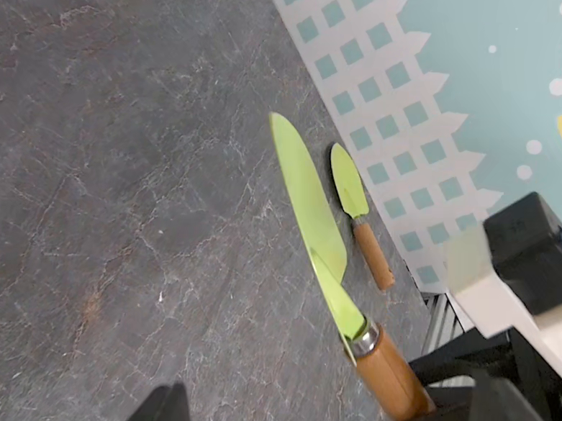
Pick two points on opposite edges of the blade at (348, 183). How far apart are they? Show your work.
Real size ~ 9.6 cm
Endpoints: (335, 145), (359, 216)
Apparent size = sqrt((359 - 335)**2 + (216 - 145)**2) = 75 px
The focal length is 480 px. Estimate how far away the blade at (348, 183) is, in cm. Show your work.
Distance from the camera = focal length * real size / apparent size = 480 * 9.6 / 75 = 61.4 cm
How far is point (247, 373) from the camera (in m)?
0.41
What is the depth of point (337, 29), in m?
0.73
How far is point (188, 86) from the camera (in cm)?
47.1
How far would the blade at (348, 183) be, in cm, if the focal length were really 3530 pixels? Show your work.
Distance from the camera = focal length * real size / apparent size = 3530 * 9.6 / 75 = 451.8 cm
